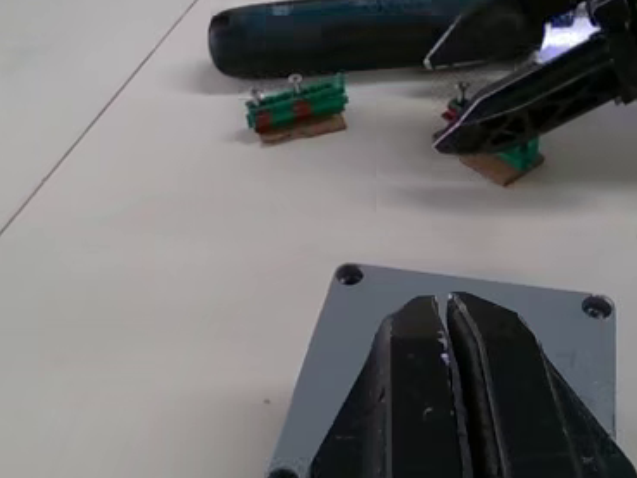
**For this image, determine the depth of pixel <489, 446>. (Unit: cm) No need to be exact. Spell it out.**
Six centimetres.

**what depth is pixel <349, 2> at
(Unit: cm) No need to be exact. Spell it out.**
Thirty-three centimetres.

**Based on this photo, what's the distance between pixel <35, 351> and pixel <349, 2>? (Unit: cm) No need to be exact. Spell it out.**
Twenty-one centimetres.

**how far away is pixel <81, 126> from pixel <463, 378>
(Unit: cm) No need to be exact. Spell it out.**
Thirty-one centimetres.

